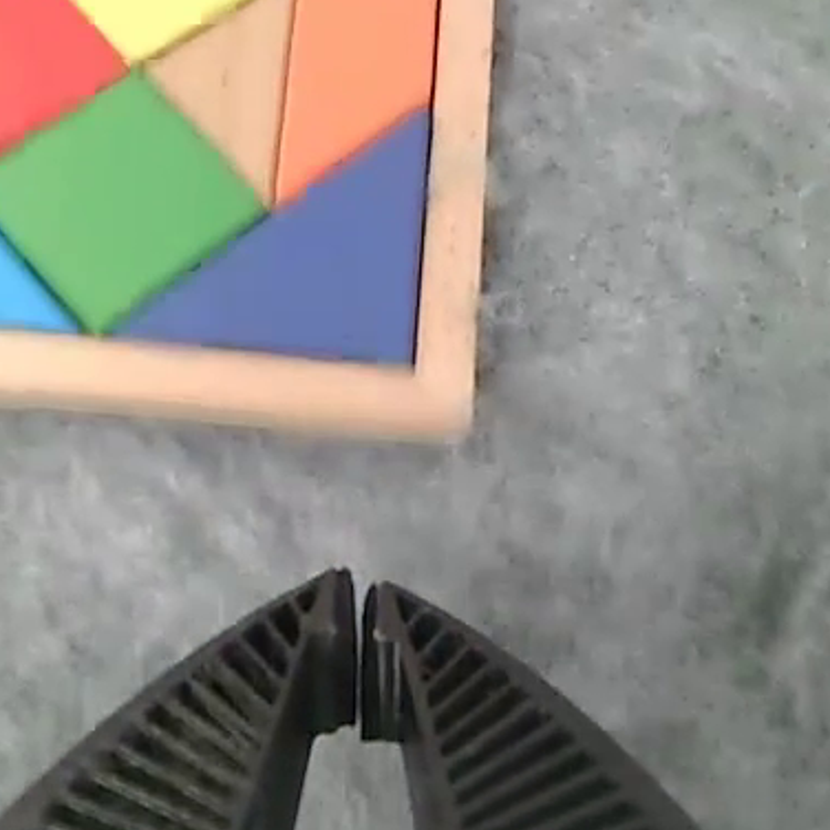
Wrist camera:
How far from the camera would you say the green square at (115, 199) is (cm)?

16.5 cm

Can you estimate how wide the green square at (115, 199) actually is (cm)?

3.6 cm

